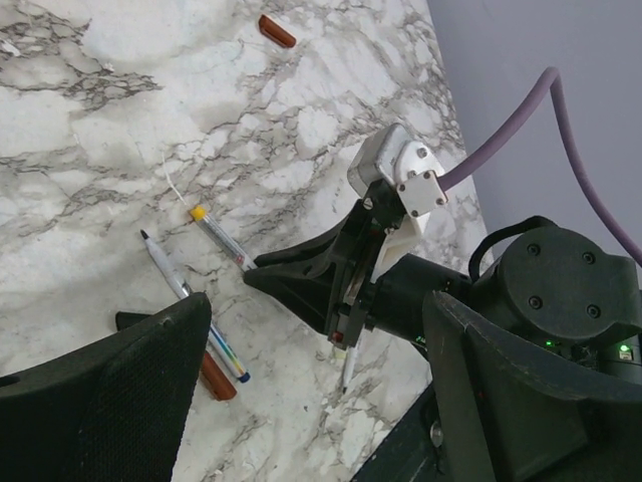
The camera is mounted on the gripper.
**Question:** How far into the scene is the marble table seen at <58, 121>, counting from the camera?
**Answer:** About 10.6 in

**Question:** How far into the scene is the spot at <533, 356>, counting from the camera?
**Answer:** About 3.4 in

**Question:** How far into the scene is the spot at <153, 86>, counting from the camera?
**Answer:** About 12.6 in

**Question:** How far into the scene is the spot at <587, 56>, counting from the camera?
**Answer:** About 25.3 in

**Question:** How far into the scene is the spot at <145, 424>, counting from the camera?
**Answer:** About 3.9 in

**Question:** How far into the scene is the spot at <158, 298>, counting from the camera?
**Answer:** About 11.7 in

